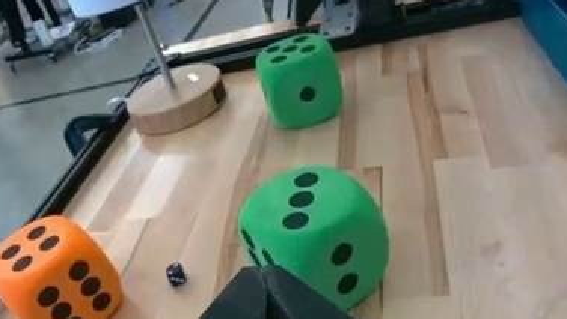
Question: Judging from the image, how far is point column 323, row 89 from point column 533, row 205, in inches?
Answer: That's roughly 9.3 inches.

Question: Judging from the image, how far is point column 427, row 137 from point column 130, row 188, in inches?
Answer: That's roughly 12.7 inches.

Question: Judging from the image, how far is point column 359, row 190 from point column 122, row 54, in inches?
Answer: That's roughly 156.8 inches.

